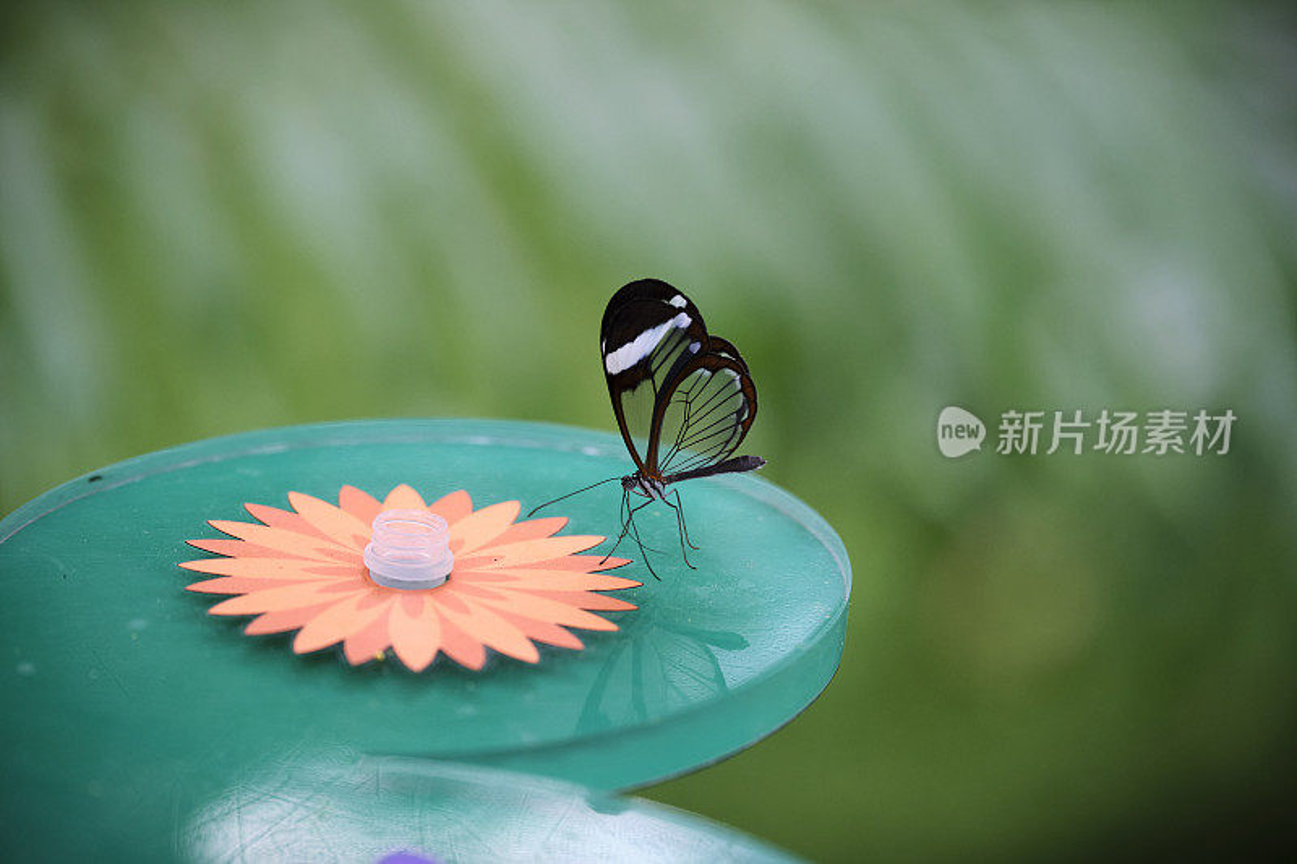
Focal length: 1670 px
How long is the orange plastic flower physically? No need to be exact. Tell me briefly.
7 cm end to end.
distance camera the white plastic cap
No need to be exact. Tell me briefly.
26 cm or so.
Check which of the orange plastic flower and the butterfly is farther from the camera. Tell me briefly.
The butterfly is further.
